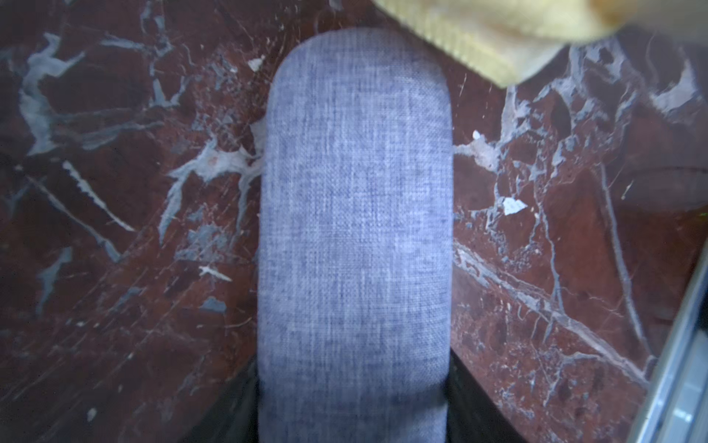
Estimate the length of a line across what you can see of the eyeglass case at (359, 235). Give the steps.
Physical span ≈ 5.9 cm
Endpoints: (259, 235), (452, 236)
Span in the image = √((452 − 259)² + (236 − 235)²) = 193 px
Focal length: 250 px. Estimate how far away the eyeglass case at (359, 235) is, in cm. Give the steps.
Depth = focal length × physical span ÷ span in the image = 250 × 5.9 ÷ 193 = 7.6 cm
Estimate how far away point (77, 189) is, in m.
0.091
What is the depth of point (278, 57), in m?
0.114
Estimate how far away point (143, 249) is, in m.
0.095
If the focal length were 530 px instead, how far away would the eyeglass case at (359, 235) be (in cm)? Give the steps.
Depth = focal length × physical span ÷ span in the image = 530 × 5.9 ÷ 193 = 16.2 cm
